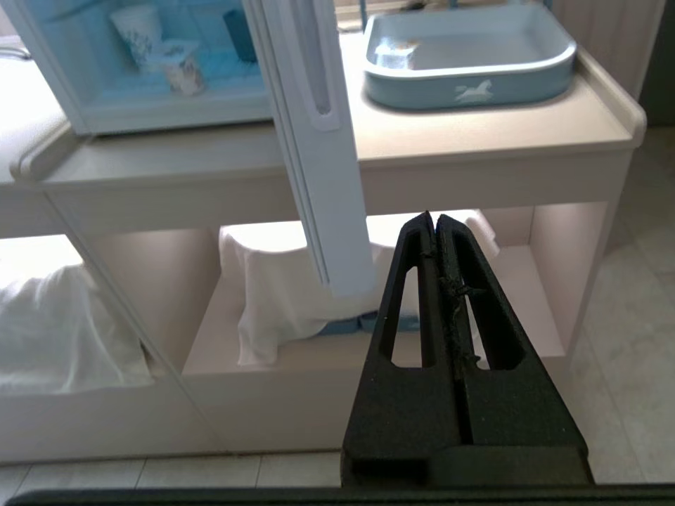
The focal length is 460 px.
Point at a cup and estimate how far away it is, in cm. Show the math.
Position in the image: (137, 22)
Opposite edges: (126, 44), (160, 25)
Size in pixels = √((160 - 126)² + (44 - 25)²) = 39 px
Actual size ≈ 6.2 cm
Depth = focal length · actual size / size in pixels = 460 · 6.2 / 39 = 73.1 cm
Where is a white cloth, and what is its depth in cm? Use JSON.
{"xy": [37, 341], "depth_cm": 97.9}
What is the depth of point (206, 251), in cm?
110.2
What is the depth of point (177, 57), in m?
0.64
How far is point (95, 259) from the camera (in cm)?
74.5
